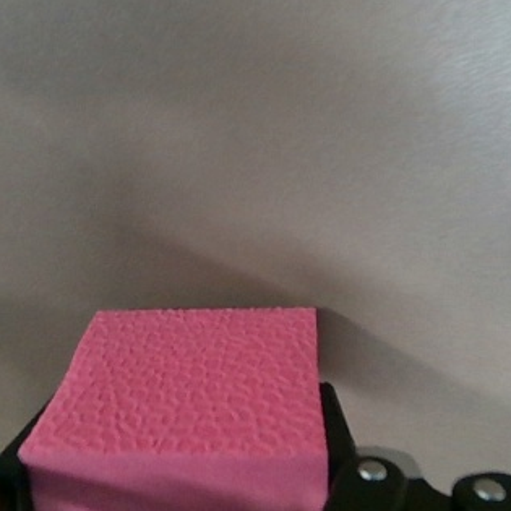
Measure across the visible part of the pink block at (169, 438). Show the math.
True span ≈ 5.9 cm
Edge pixels: (28, 438), (323, 438)
Apparent span = 323 − 28 = 295 px
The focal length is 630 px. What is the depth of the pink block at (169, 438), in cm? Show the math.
Distance from the camera = focal length × true span ÷ apparent span = 630 × 5.9 ÷ 295 = 12.6 cm
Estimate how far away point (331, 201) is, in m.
0.167
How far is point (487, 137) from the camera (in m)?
0.157
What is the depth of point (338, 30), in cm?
15.6
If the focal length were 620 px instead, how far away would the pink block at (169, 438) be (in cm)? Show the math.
Distance from the camera = focal length × true span ÷ apparent span = 620 × 5.9 ÷ 295 = 12.4 cm
